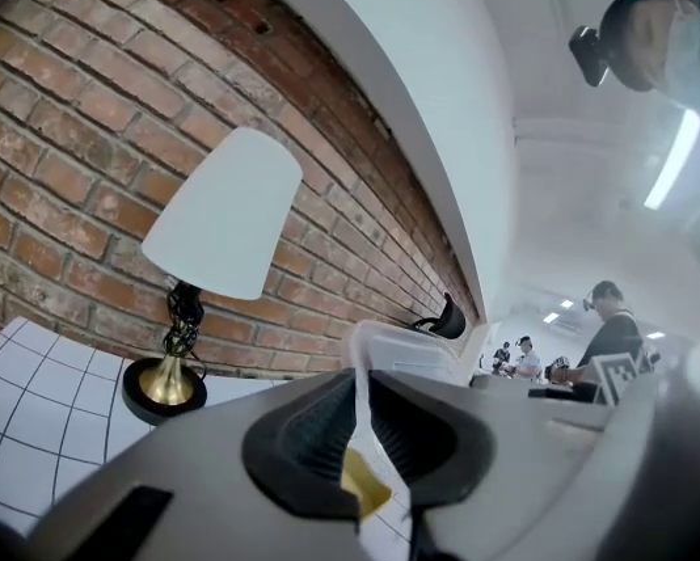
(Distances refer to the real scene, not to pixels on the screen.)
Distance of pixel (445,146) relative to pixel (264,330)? ~0.648 m.
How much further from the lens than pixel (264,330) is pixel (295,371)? ~0.092 m.
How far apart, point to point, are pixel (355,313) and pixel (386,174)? ~0.424 m.
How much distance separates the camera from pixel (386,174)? ~0.519 m.
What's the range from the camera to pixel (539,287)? ~2.049 m.
